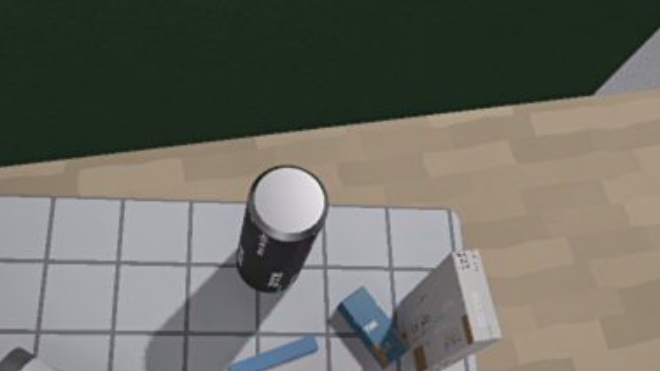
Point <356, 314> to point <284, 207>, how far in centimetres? 13.9 cm
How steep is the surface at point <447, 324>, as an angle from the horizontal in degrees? 90 degrees
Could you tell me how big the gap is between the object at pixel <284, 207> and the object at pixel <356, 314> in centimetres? 3.8 cm
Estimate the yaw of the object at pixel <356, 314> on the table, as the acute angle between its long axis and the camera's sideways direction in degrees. 51 degrees
